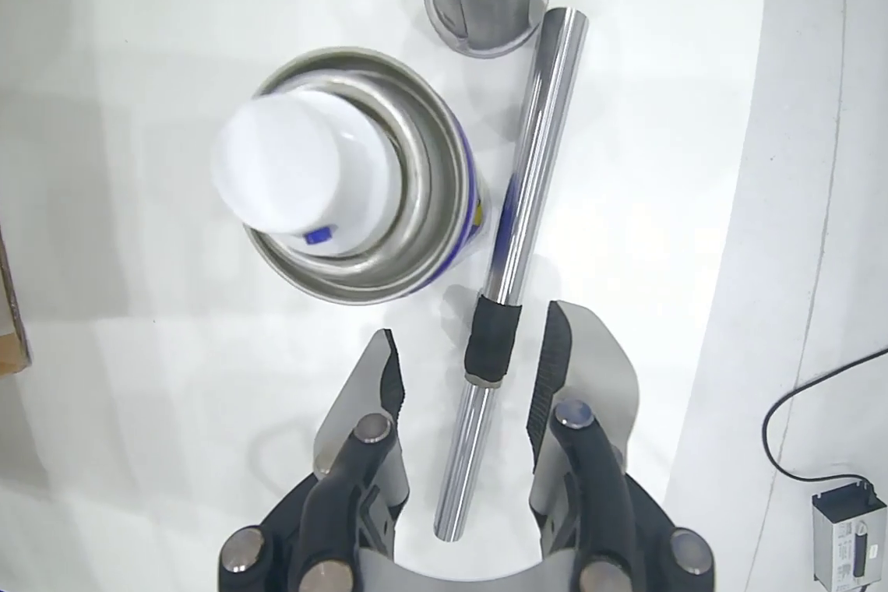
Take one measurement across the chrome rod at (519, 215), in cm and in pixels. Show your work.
Physical size ~ 22.8 cm
Edge pixels: (444, 540), (568, 8)
Size in pixels = sqrt((568 - 444)**2 + (540 - 8)**2) = 546 px
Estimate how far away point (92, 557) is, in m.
0.246
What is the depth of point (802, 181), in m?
0.633
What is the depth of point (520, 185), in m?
0.139
